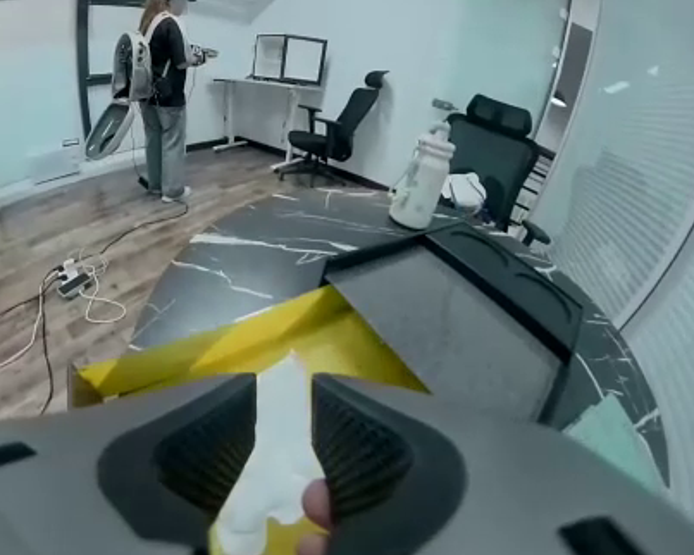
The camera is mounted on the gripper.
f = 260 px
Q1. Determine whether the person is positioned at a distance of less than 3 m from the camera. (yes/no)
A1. yes

